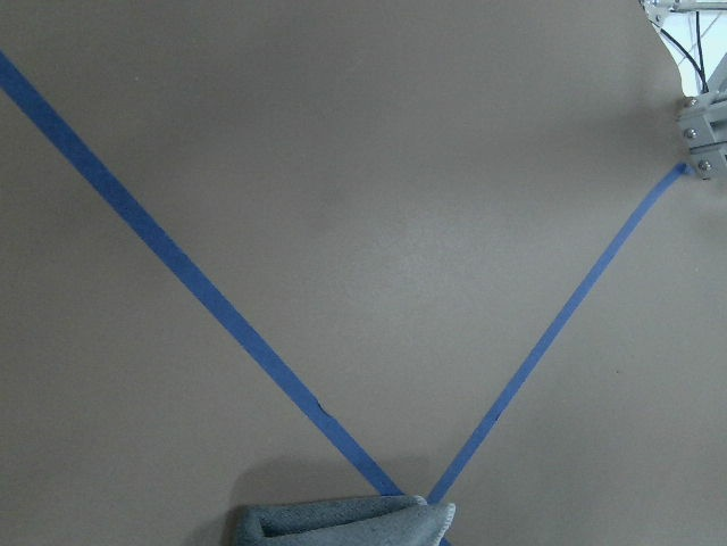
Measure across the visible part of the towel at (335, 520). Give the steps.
True size ≈ 11.8 cm
Opposite edges: (235, 520), (452, 520)
Size in pixels = 452 - 235 = 217 px
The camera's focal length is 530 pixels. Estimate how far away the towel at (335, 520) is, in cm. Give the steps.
Distance = focal length · true size / size in pixels = 530 · 11.8 / 217 = 28.8 cm
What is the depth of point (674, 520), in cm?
43.6
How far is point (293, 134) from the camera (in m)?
0.278
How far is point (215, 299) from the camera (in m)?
0.259
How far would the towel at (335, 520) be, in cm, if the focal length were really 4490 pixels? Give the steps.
Distance = focal length · true size / size in pixels = 4490 · 11.8 / 217 = 244.2 cm
